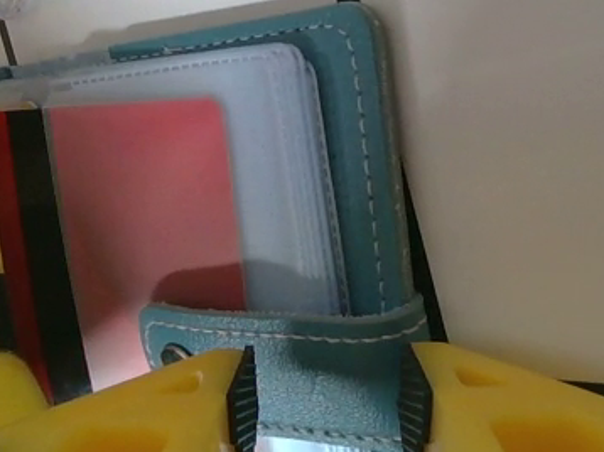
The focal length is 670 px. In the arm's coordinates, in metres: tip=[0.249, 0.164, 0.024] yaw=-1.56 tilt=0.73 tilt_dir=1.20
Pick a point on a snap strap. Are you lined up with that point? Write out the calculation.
Snap strap: at (323, 356)
Where the gripper would land if lowered vertically: (340, 372)
Gap right in the picture: about -0.003 m
Gap up in the picture: about 0.002 m
Picture right, in the arm's axes = (cos(yaw), sin(yaw)) = (cos(-1.56), sin(-1.56)) = (0.011, -1.000)
Picture up, in the arm's axes = (-sin(yaw), cos(yaw)) = (1.000, 0.011)
Move = gap right * picture right + gap up * picture up = -0.003 * (0.011, -1.000) + 0.002 * (1.000, 0.011) = (0.002, 0.003) m
Target = tip + move = (0.249, 0.164) + (0.002, 0.003) = (0.251, 0.167) m
Distance to move = sqrt(0.002^2 + 0.003^2) = 0.004 m
Lined up (within 0.02 m)? 0.004 < 0.02, so yes
